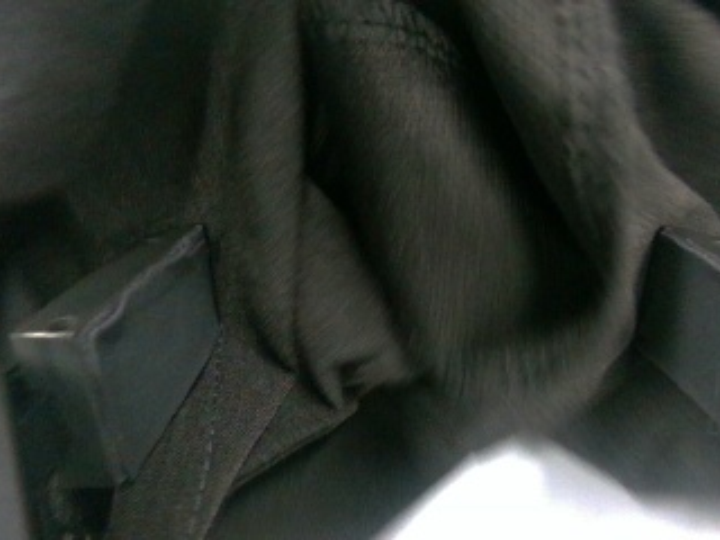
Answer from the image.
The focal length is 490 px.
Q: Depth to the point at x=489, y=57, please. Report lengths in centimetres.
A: 9 cm
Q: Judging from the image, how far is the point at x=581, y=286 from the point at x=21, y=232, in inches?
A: 5 in
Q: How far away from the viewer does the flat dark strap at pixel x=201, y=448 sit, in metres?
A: 0.10 m
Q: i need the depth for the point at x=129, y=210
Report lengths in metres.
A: 0.12 m
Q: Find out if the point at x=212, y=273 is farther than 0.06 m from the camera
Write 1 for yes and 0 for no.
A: 1
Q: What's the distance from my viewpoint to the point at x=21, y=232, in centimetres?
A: 12 cm
